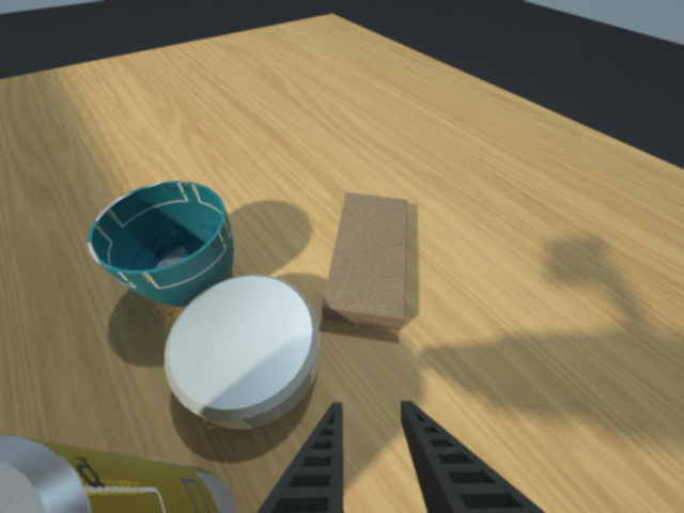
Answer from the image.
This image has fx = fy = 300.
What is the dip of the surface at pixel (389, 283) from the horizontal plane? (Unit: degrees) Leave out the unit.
0
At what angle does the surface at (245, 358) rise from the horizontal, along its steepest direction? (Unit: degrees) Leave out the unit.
0
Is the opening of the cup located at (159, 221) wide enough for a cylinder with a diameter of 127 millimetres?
no
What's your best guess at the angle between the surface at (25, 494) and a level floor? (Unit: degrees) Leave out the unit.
0
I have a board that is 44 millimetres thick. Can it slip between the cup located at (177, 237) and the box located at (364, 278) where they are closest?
yes
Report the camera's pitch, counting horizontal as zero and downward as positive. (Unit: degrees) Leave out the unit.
52
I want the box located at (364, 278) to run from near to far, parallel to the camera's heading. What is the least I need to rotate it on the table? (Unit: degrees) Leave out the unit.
6
